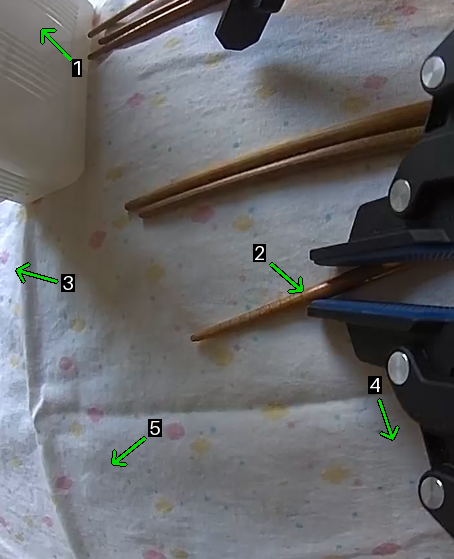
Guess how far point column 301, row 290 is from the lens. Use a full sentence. From the viewpoint of this photo, point column 301, row 290 is 13.3 centimeters away.
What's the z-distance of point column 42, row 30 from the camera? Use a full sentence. The z-distance from the camera to point column 42, row 30 is 14.9 centimeters.
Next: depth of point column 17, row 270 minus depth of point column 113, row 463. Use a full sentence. Subtracting the depth of point column 113, row 463 from that of point column 17, row 270 gives 3.4 centimeters.
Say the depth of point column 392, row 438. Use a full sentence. From where the picture was taken, point column 392, row 438 is about 11.6 centimeters away.
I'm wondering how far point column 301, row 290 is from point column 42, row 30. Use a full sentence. The distance separating point column 42, row 30 and point column 301, row 290 is roughly 16.8 centimeters.
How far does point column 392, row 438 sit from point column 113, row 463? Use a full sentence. From point column 113, row 463 to point column 392, row 438 it is 11.4 centimeters.
